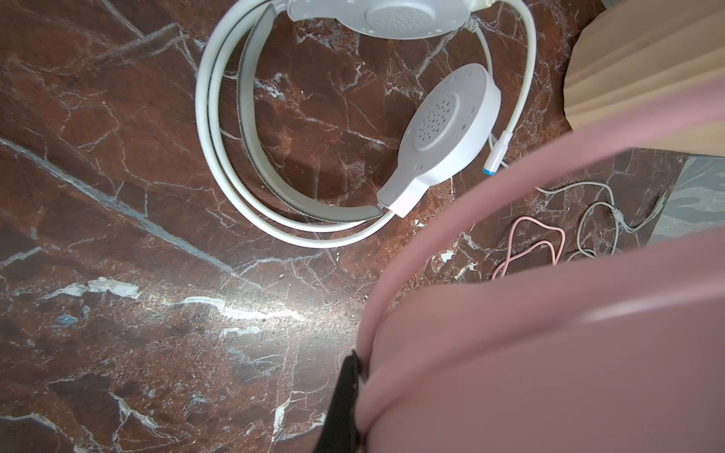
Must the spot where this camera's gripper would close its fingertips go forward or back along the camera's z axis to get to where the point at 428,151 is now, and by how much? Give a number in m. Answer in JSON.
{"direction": "forward", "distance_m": 0.119}

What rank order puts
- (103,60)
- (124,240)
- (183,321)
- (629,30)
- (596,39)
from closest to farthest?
(103,60)
(124,240)
(183,321)
(629,30)
(596,39)

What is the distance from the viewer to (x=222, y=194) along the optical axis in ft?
0.710

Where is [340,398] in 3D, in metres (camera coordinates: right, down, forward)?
(-0.006, 0.046, 0.073)

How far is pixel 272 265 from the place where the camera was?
0.247m

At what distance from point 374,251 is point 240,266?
0.139 m

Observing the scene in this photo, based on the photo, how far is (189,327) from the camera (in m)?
0.230

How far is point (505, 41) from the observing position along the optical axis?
0.966 ft

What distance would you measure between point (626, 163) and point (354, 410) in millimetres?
637

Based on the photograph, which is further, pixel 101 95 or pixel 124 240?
pixel 124 240

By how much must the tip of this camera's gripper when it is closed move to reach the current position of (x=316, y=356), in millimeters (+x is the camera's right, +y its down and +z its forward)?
(-51, 89, 198)

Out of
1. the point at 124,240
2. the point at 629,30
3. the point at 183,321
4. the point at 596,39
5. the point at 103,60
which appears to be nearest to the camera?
the point at 103,60

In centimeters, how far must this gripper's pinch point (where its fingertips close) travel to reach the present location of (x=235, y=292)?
18.7

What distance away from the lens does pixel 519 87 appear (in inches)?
12.54

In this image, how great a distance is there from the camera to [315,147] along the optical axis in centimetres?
23.7

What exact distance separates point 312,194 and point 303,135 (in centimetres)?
5.1

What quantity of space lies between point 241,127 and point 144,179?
0.302ft

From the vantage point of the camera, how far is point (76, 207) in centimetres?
18.2

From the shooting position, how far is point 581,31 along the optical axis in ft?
1.111

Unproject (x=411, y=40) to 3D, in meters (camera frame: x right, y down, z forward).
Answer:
(0.050, -0.170, 0.250)

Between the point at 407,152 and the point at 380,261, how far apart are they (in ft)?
0.388

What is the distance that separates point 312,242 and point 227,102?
4.91 inches

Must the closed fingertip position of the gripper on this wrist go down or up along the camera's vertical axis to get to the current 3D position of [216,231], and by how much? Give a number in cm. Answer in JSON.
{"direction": "up", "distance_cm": 4.6}

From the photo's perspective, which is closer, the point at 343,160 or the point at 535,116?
the point at 343,160

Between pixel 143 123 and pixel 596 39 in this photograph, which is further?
pixel 596 39

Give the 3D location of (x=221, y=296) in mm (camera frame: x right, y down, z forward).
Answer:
(-129, 61, 235)

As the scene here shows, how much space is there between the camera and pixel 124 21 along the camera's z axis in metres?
0.170
